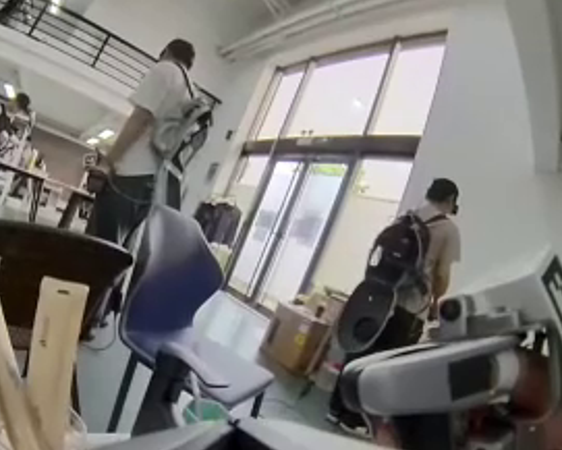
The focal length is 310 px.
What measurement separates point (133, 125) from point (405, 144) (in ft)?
10.20

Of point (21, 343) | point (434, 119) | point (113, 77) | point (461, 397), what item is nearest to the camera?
point (461, 397)

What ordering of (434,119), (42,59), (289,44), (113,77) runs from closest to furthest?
(434,119)
(42,59)
(113,77)
(289,44)

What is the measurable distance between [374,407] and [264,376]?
2.905ft

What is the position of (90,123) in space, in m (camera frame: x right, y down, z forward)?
(-3.474, -2.026, 5.148)

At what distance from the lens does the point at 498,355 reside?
156mm

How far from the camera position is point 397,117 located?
3859 mm

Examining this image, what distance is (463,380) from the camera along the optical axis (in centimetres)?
14.2

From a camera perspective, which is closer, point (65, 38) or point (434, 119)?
point (434, 119)

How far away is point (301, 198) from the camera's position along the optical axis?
4539 millimetres

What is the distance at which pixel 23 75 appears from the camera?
390.7 centimetres

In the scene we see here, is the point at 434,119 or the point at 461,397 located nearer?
the point at 461,397

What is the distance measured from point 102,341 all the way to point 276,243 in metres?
3.13

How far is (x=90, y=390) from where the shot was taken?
1.09m

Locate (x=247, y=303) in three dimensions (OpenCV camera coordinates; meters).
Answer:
(-0.460, 1.127, 4.355)

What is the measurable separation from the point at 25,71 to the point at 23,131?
38.63 inches

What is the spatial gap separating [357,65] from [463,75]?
187.8 cm

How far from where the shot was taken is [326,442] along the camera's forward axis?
8.0cm

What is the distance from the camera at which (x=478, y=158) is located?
2.74 m

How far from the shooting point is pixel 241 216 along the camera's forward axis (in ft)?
16.56

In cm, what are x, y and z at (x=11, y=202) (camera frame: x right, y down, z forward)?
(-448.8, -54.9, 415.0)

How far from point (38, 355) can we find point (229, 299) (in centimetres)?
452.8

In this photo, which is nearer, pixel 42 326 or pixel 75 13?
pixel 42 326
